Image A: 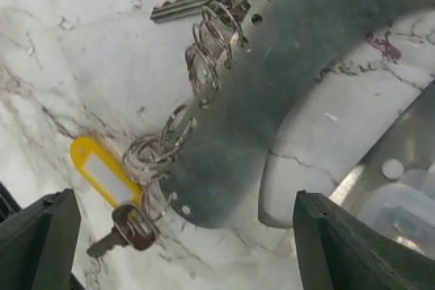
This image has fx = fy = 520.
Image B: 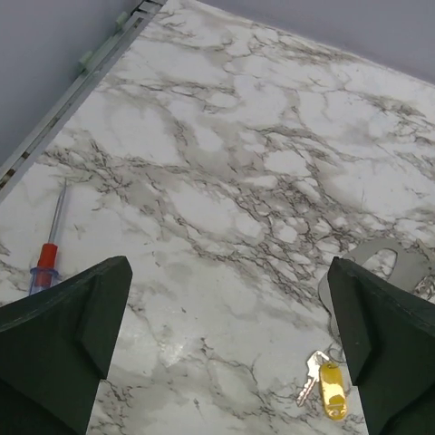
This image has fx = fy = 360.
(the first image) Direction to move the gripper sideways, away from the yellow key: right.
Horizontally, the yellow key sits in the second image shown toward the right.
